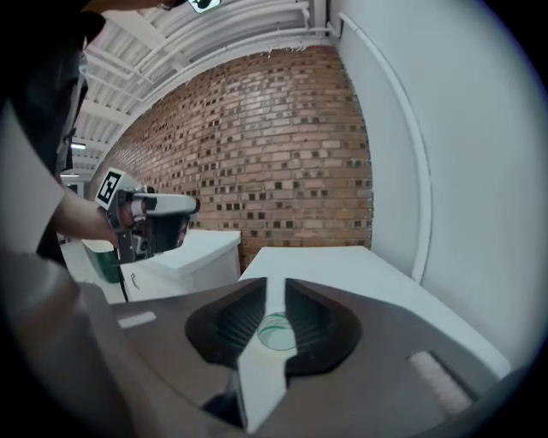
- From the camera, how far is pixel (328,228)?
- ~0.736 metres
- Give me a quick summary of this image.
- A fisheye wrist-cam view past dark gripper fingers toward white surfaces and a brick wall, with someone on the left holding a device that has a square black-and-white marker on it.
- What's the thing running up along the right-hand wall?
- A white pipe or conduit
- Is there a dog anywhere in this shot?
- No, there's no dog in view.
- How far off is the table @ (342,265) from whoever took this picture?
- ~0.495 metres
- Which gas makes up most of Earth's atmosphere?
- Nitrogen
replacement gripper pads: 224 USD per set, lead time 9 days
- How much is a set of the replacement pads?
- A set costs 224 USD.
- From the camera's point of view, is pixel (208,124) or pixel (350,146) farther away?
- pixel (208,124)
